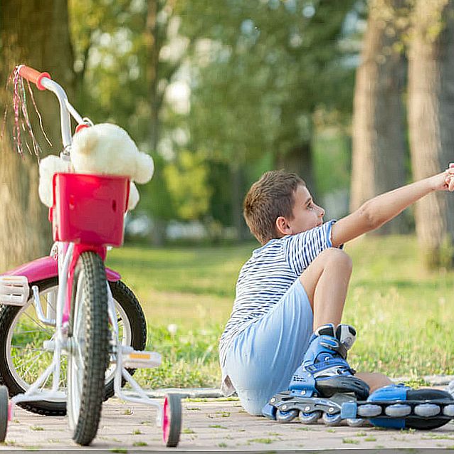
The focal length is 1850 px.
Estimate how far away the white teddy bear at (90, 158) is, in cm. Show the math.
Endpoints: (38, 166), (154, 166)
Real size ≈ 36.8 cm
Size in the image = 154 − 38 = 116 px
Distance from the camera = focal length × real size / size in the image = 1850 × 36.8 / 116 = 586.9 cm
